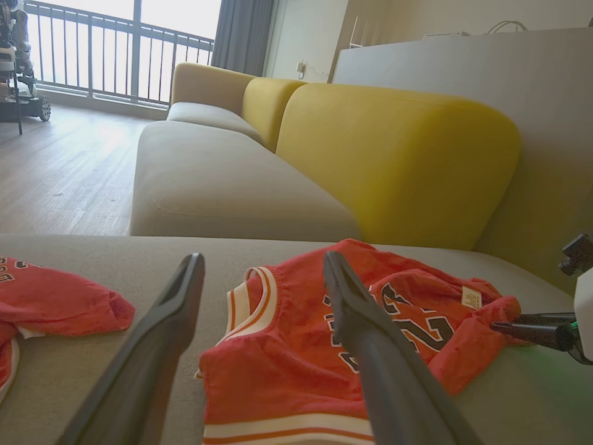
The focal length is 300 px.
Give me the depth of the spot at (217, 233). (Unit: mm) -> Close to 645 mm.
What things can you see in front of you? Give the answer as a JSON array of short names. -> ["sofa", "red jerseys", "curtain", "railing", "window", "wooden floor", "wall", "gripper fingers"]
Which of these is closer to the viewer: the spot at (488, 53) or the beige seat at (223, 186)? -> The beige seat at (223, 186).
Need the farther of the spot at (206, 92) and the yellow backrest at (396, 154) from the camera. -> The spot at (206, 92) lies farther out.
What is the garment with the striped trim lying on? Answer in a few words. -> on the sofa seat
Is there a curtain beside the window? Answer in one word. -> Yes
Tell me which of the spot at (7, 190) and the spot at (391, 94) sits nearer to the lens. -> I'd say the spot at (391, 94).
